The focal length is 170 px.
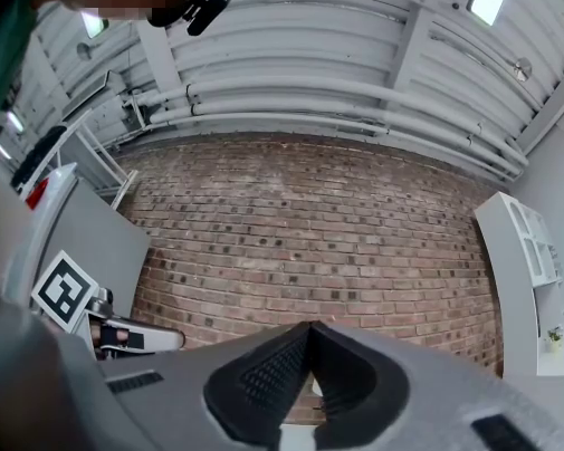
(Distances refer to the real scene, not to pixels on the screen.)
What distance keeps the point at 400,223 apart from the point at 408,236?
88 millimetres

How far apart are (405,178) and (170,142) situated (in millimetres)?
2086

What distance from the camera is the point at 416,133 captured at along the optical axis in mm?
1038

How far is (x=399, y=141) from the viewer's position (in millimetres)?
1189

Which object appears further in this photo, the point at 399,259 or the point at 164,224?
the point at 164,224

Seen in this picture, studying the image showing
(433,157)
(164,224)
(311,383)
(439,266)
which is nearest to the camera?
(311,383)

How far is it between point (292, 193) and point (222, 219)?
42.2 cm

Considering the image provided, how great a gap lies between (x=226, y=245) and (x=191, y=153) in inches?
36.96

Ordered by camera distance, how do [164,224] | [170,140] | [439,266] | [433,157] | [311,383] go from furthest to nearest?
[170,140] > [433,157] > [164,224] > [439,266] > [311,383]

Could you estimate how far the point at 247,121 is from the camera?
4.469ft

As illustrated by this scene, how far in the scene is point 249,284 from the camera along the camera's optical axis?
75.2 cm

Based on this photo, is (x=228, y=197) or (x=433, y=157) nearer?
(x=228, y=197)

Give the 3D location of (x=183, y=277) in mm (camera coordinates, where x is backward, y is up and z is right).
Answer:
(-792, -253, -506)

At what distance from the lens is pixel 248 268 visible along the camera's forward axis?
790 mm

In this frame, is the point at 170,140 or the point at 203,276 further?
the point at 170,140

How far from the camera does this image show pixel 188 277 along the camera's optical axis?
79.1cm

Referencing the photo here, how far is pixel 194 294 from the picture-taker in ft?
2.449

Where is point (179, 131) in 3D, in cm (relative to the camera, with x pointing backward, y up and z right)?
(-151.3, 95.2, -106.2)

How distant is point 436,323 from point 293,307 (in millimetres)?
738

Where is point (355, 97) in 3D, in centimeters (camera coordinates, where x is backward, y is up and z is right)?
(-117.4, 112.5, 58.7)

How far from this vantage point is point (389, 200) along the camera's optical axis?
3.011ft

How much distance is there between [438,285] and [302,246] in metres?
0.786

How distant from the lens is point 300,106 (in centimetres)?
107.4
